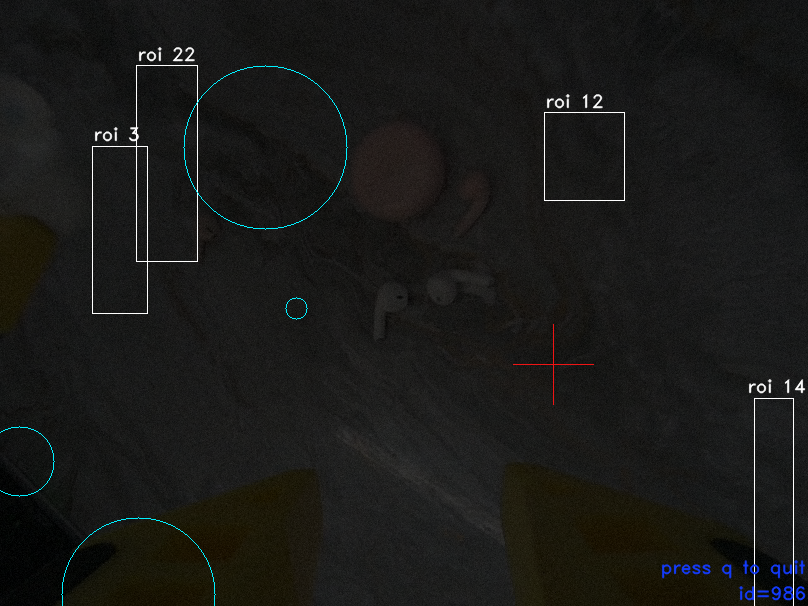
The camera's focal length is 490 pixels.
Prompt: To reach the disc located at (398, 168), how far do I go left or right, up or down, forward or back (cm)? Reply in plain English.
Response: Relative to the gripper's fingertips, the disc located at (398, 168) is positioned 0.4 cm left, 2.9 cm up and 17.6 cm forward.

